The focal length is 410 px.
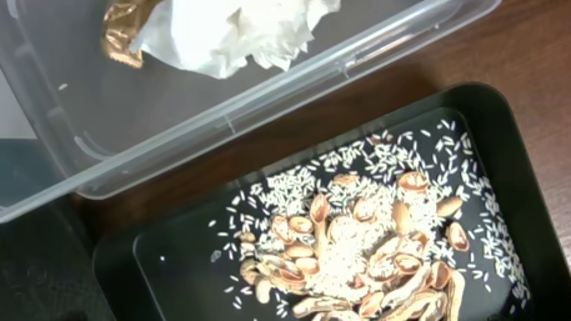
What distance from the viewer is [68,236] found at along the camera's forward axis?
0.945 feet

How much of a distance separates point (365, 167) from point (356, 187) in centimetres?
1.5

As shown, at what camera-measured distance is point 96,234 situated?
0.290 meters

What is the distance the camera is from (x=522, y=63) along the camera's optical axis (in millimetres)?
278

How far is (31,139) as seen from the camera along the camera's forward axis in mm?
267

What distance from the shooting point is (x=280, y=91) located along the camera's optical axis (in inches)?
8.06

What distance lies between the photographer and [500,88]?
0.279 m

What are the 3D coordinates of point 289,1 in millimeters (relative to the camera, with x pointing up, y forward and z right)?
(83, 217, 2)

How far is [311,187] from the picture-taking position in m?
0.282

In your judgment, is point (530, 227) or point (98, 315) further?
point (98, 315)

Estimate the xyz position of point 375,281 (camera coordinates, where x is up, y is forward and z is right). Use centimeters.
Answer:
(-8.5, 27.8, 6.3)

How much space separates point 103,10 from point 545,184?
1.078ft

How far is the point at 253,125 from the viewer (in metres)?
0.281

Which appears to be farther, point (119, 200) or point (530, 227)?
point (119, 200)

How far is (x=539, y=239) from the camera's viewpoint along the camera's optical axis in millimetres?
257

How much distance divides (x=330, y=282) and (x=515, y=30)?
0.213 metres

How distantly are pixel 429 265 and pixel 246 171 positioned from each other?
14.2 cm

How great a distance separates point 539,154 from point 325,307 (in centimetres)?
18.2

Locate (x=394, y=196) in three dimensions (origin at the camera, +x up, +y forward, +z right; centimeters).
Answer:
(-2.5, 27.9, 7.5)

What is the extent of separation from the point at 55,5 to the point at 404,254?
11.71 inches
